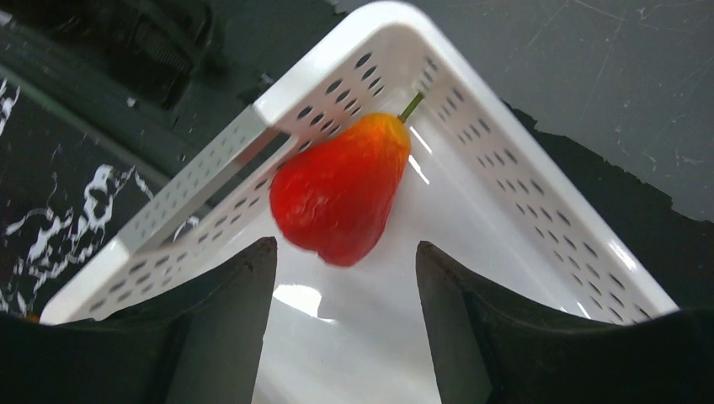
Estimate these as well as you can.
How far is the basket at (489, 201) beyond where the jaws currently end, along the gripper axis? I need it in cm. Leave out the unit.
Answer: 4.7
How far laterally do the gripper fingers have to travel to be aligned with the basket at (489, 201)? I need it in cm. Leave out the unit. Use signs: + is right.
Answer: 7.9
